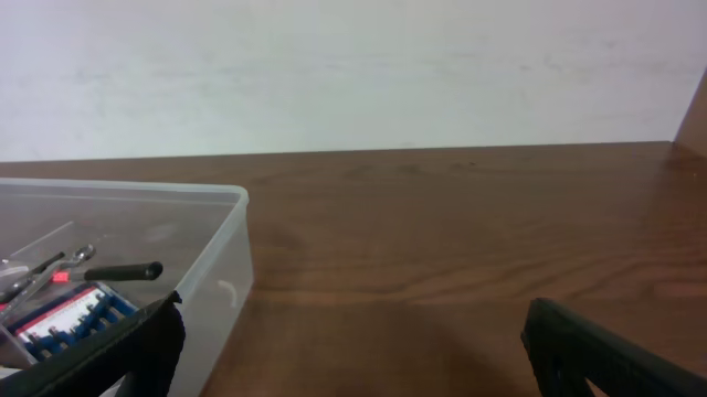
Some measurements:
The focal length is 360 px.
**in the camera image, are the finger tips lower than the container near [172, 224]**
yes

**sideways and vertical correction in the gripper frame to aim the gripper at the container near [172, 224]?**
166 millimeters to the left, 90 millimeters down

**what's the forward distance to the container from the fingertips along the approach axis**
about 218 millimeters

